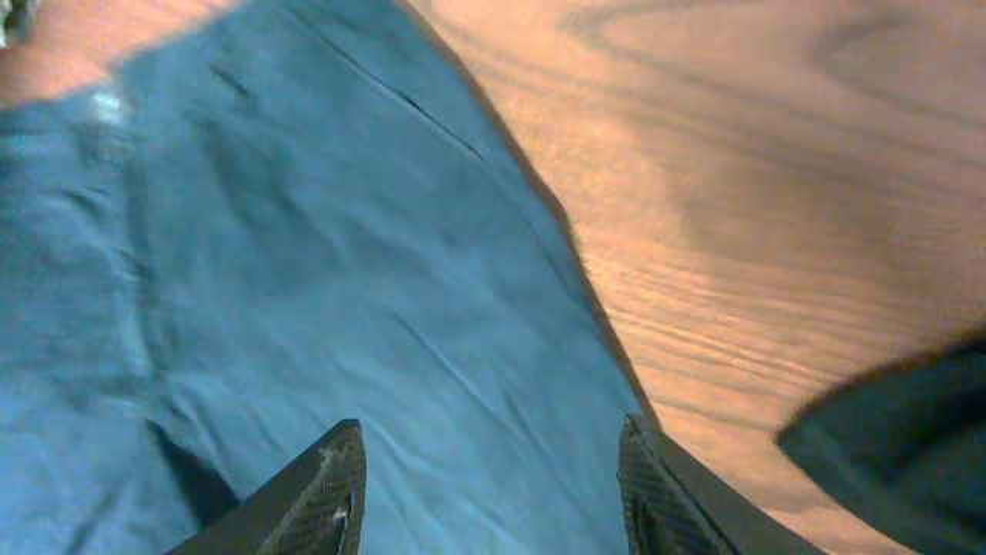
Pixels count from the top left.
<question>On which side, left or right, of the fingers is the black garment @ 888,441?</question>
<answer>Right.</answer>
<question>What's the camera's distance to the black garment @ 888,441? No need to be exact.</question>
<answer>24 cm.</answer>
